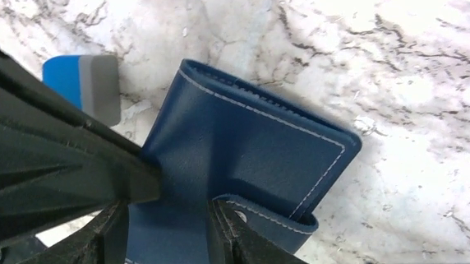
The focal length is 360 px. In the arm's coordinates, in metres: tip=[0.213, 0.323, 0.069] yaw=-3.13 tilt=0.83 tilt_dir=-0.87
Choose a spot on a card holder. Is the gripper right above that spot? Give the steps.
Card holder: pixel (238, 145)
Where the gripper would land: (175, 202)
Error right in the picture: about 0.025 m
Error up in the picture: about 0.028 m
Picture right, in the arm's axes = (cos(yaw), sin(yaw)) = (cos(-3.13), sin(-3.13)) = (-1.000, -0.012)
Picture up, in the arm's axes = (-sin(yaw), cos(yaw)) = (0.012, -1.000)
Move = error right * picture right + error up * picture up = 0.025 * (-1.000, -0.012) + 0.028 * (0.012, -1.000) = (-0.025, -0.028) m
Goal = tip + move = (0.213, 0.323) + (-0.025, -0.028) = (0.188, 0.295) m
Length of the move = sqrt((-0.025)^2 + (-0.028)^2) = 0.038 m
Lined up (within 0.02 m)? 0.038 >= 0.02, so no
